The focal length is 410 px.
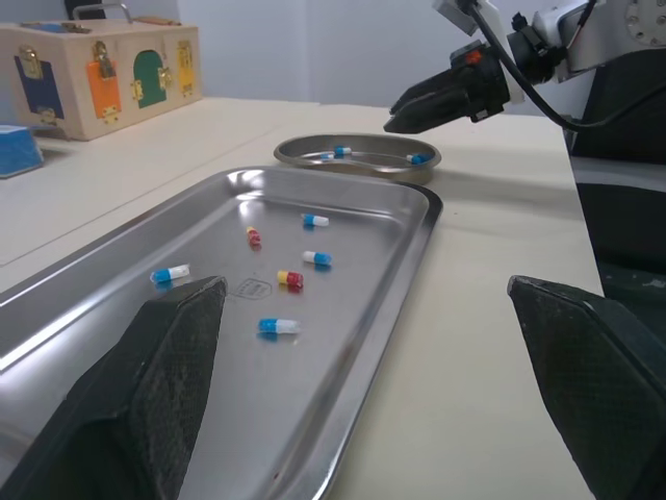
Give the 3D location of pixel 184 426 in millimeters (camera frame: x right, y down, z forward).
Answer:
(-27, 32, 72)

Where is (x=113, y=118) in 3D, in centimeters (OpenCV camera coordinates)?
(-32.7, -19.0, 59.8)

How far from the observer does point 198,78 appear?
2.521 feet

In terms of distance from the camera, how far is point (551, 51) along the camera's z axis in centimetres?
33.1

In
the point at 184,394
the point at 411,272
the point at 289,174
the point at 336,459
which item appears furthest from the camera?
the point at 289,174

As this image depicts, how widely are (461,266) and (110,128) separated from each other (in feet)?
1.819

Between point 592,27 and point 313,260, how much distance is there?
0.921 ft

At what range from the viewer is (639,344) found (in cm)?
6.5

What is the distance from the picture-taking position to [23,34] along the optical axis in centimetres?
51.7

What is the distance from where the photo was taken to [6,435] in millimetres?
159

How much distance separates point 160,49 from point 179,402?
0.730 meters

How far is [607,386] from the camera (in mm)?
67

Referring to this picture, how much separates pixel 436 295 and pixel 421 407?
8.5cm

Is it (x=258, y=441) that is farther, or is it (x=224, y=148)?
(x=224, y=148)

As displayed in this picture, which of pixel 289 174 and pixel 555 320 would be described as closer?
pixel 555 320

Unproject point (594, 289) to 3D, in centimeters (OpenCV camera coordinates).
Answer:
(16.2, 2.6, 25.6)

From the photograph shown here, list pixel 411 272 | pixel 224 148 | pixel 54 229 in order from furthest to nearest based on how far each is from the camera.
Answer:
pixel 224 148 → pixel 54 229 → pixel 411 272

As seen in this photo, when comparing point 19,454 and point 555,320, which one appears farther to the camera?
point 19,454

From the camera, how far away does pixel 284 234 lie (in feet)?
1.054

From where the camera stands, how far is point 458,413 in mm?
175

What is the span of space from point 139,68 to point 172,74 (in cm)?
7.7

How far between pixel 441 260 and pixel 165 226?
0.667ft

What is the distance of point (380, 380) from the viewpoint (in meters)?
0.190
